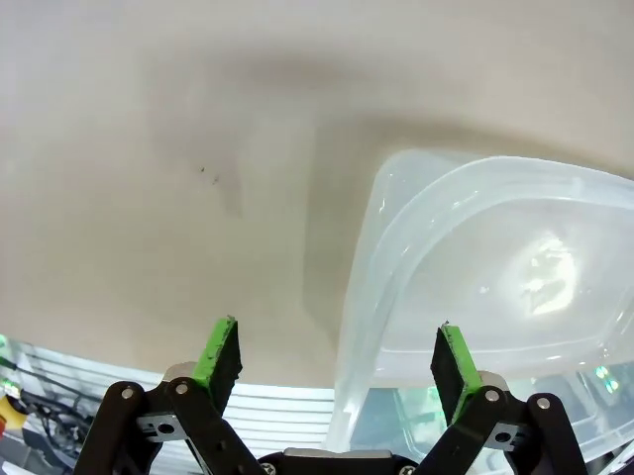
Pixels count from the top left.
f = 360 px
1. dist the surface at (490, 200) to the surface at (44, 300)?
Roughly 30.1 centimeters
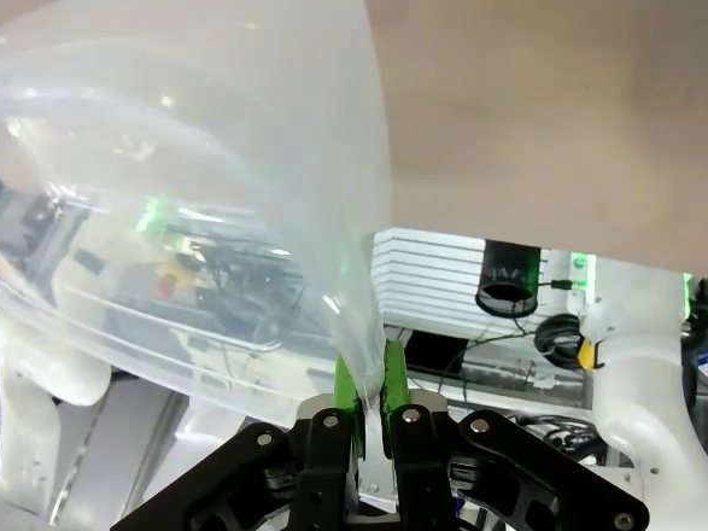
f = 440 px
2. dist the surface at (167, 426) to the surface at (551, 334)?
Roughly 297.2 centimeters
